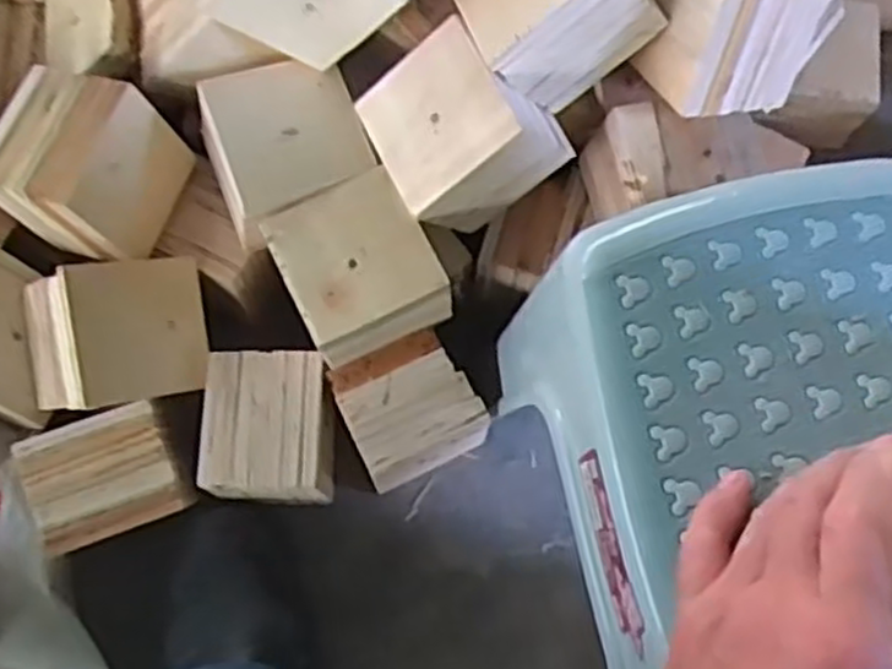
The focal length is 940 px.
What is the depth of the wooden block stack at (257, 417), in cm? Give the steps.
Opposite edges: (273, 350), (272, 502)
Actual span ≈ 10.7 cm
Apparent span = sqrt((273 - 272)^2 + (502 - 350)^2) = 152 px
Depth = focal length * actual span / apparent span = 940 * 10.7 / 152 = 66.2 cm
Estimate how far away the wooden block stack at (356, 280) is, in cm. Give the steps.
Opposite edges: (321, 193), (391, 342)
Actual span ≈ 11.0 cm
Apparent span = sqrt((391 - 321)^2 + (342 - 193)^2) = 165 px
Depth = focal length * actual span / apparent span = 940 * 11.0 / 165 = 62.7 cm
